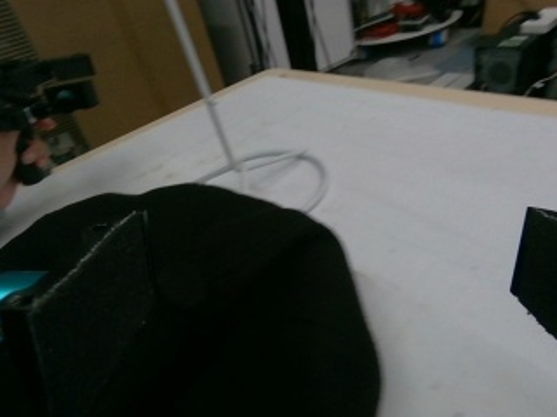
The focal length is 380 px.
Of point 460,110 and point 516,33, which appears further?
point 516,33

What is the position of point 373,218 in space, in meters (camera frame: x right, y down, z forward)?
(0.069, 0.007, 0.273)

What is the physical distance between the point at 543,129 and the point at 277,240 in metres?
0.27

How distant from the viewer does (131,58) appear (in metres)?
1.64

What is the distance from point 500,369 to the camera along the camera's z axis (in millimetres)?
165

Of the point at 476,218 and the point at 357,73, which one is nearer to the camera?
the point at 476,218

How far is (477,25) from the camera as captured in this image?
269.4cm

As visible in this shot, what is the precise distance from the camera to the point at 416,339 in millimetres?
187

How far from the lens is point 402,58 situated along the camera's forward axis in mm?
2536

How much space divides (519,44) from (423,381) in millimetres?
1467

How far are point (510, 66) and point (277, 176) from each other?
1331mm

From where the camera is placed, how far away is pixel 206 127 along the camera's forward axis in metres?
0.51

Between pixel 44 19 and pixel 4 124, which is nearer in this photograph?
pixel 4 124

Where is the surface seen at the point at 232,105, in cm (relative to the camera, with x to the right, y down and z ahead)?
(-6.7, -15.3, 56.1)

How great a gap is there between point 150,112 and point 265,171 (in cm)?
157.3

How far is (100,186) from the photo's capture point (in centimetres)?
43.8

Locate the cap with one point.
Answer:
(211,287)

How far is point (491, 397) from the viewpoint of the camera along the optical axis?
0.514ft
